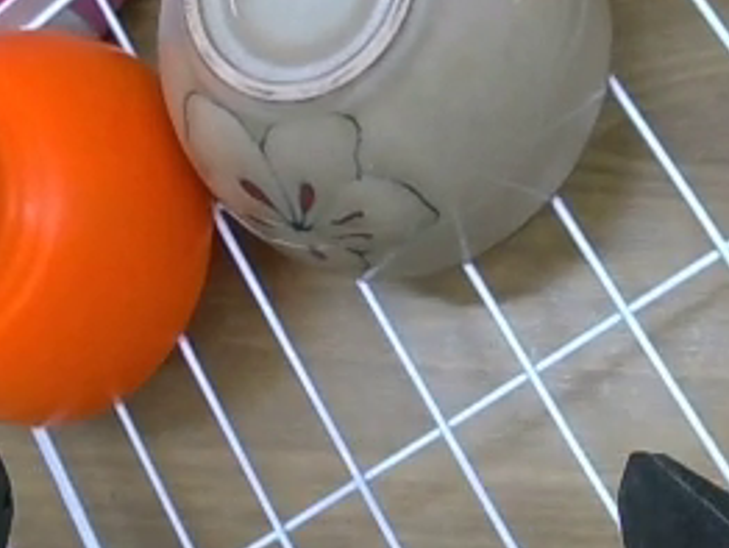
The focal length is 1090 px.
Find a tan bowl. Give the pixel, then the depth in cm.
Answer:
[379, 40], 22.2 cm

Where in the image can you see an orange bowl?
(4, 235)

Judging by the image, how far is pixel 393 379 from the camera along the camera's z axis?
1.055 feet

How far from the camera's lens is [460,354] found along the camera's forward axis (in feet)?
1.03

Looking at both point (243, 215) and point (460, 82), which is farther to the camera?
point (243, 215)

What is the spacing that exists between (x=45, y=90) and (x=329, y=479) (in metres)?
0.14

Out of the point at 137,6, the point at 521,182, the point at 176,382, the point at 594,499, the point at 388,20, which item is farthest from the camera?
the point at 137,6

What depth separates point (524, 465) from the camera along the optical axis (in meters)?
0.30

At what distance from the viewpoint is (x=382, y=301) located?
0.33 meters

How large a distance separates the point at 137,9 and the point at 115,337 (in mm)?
139

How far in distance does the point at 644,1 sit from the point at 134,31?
0.17 m

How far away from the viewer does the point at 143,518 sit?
0.34m

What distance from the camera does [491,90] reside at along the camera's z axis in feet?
0.75

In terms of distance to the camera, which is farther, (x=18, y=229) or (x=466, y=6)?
(x=18, y=229)

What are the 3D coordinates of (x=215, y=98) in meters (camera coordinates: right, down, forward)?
(-0.032, -0.038, 0.238)

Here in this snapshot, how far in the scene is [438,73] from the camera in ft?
0.74

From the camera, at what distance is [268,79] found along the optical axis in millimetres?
229

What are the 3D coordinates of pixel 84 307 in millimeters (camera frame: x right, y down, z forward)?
(-69, 8, 269)

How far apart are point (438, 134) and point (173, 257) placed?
0.284ft
